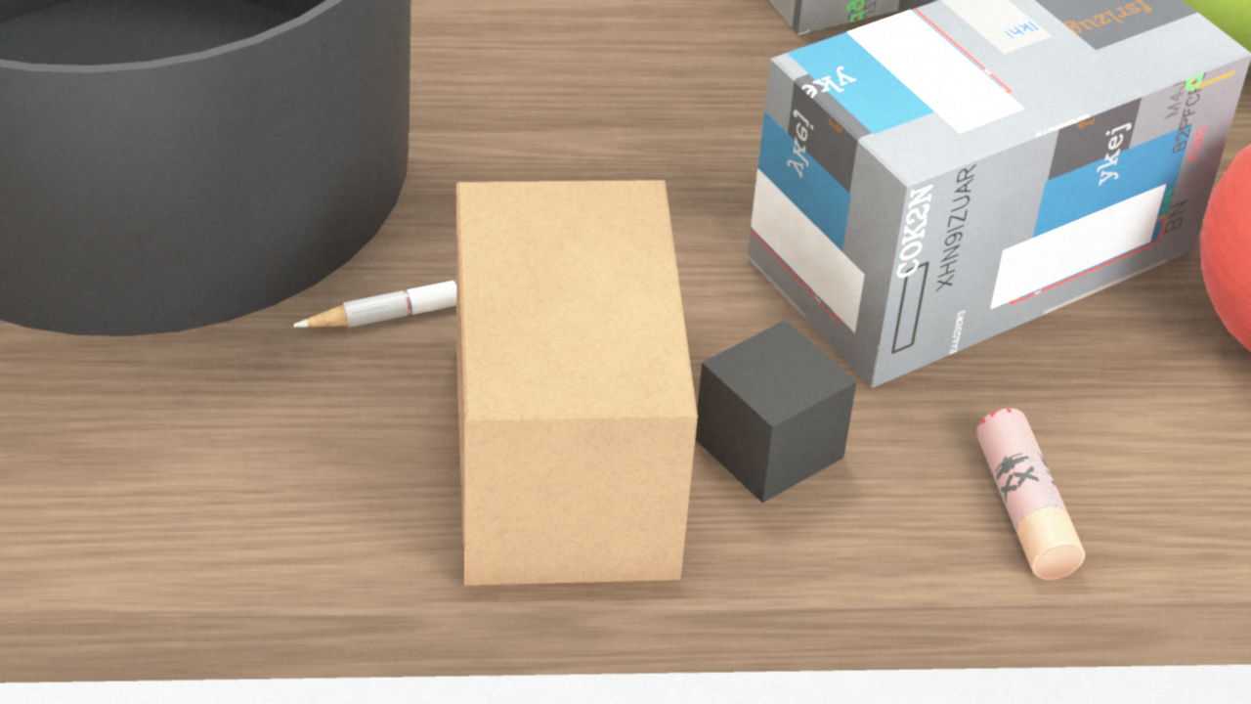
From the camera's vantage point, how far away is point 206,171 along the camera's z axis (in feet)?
2.026

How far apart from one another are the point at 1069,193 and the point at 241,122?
9.03 inches

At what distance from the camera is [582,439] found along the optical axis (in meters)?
0.557

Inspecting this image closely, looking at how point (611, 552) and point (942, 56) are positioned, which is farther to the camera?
point (942, 56)

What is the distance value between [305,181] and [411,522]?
4.10 inches

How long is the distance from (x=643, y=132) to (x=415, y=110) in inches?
2.87

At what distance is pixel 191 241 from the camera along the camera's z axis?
0.633m

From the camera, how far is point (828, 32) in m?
0.775

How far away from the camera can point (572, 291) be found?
583 millimetres

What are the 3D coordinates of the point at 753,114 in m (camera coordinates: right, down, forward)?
(0.041, -0.076, 0.740)

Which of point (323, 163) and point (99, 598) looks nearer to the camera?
point (99, 598)

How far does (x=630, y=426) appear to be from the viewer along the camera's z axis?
1.822 ft

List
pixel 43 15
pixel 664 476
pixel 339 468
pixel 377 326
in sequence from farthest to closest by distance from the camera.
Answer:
pixel 43 15, pixel 377 326, pixel 339 468, pixel 664 476

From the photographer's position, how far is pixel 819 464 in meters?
0.626

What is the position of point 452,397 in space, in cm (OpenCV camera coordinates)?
(-4.8, 1.3, 64.1)

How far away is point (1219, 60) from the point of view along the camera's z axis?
646 millimetres

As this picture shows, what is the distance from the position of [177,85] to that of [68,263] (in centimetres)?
6.9
